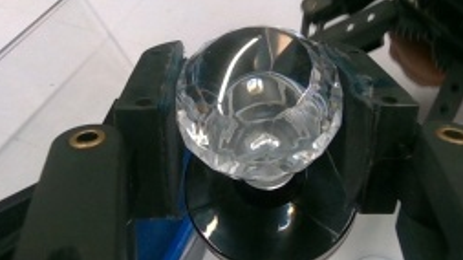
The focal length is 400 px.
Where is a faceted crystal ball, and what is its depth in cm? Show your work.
Location: (258, 86)
Edges: (182, 70), (333, 135)
Apparent span = sqrt((333 - 182)^2 + (135 - 70)^2) = 164 px
Real span ≈ 3.9 cm
Depth = focal length * real span / apparent span = 400 * 3.9 / 164 = 9.5 cm
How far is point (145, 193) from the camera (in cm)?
8.5
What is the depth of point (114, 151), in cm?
7.3
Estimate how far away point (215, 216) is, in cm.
10.3
